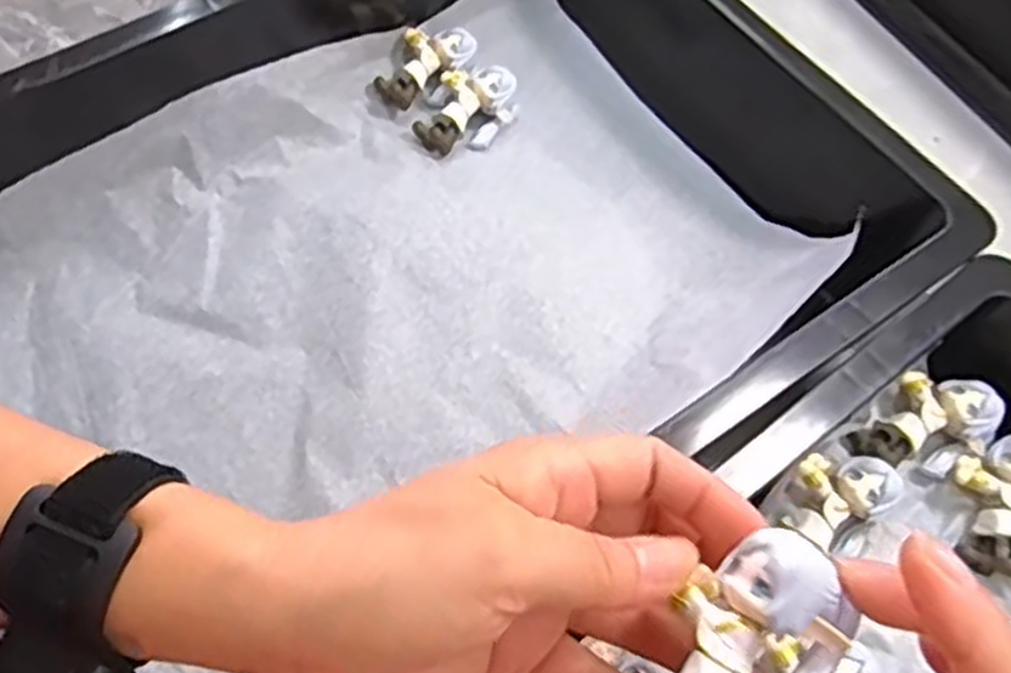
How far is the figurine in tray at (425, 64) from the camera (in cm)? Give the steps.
Edge pixels: (380, 99), (468, 31)
Actual span ≈ 6.5 cm
Span in pixels = √((468 − 380)² + (99 − 31)²) = 111 px
Focal length ≈ 860 px
Distance = focal length × actual span ÷ span in pixels = 860 × 6.5 ÷ 111 = 50.4 cm
